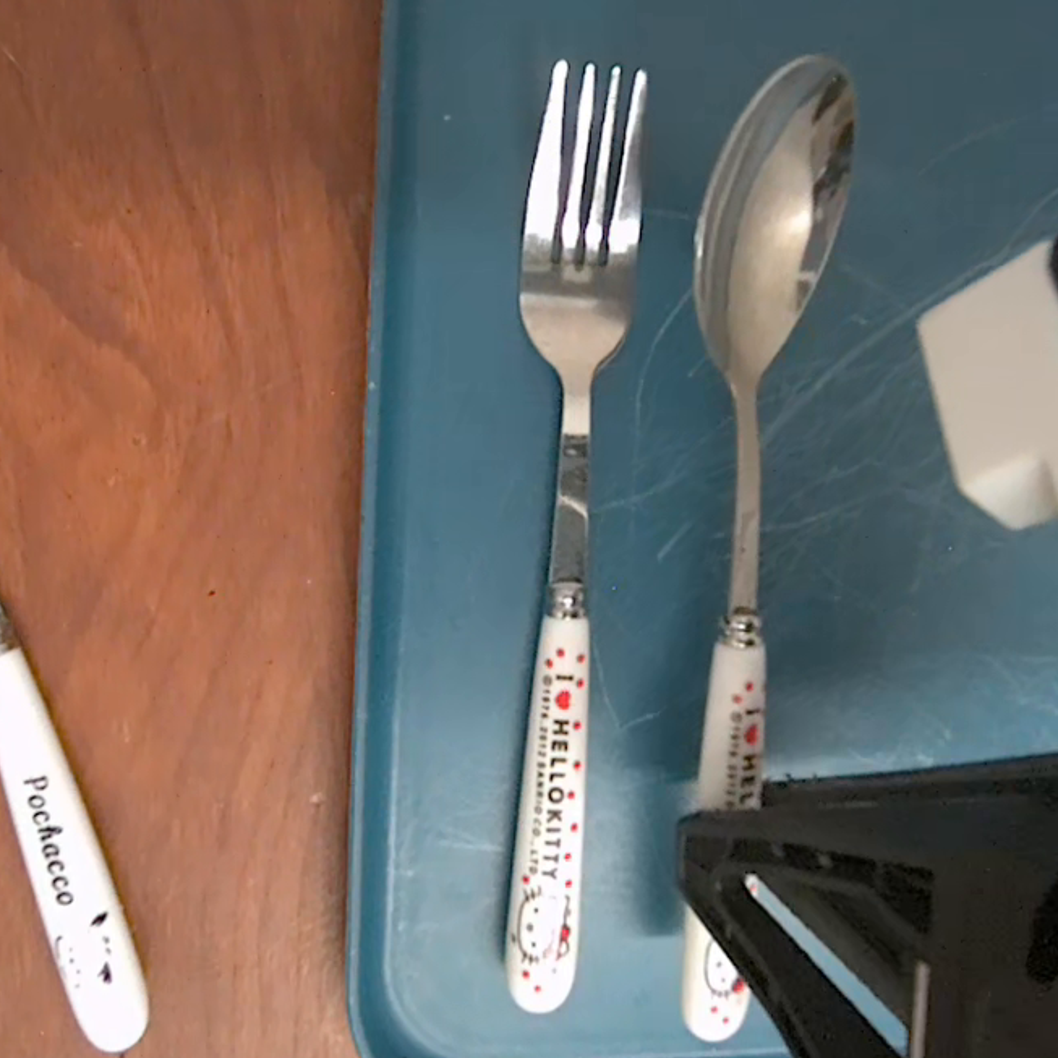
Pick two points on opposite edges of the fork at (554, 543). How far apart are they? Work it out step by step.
Real span ~ 17.7 cm
Edges: (515, 1002), (594, 82)
Span in pixels = sqrt((594 - 515)**2 + (1002 - 82)**2) = 923 px
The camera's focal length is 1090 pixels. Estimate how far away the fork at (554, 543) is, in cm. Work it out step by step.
Depth = focal length * real span / span in pixels = 1090 * 17.7 / 923 = 20.9 cm
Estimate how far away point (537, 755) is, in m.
0.223
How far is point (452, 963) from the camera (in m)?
0.238
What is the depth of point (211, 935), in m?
0.229
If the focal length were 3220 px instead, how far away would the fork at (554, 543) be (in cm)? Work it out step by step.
Depth = focal length * real span / span in pixels = 3220 * 17.7 / 923 = 61.7 cm
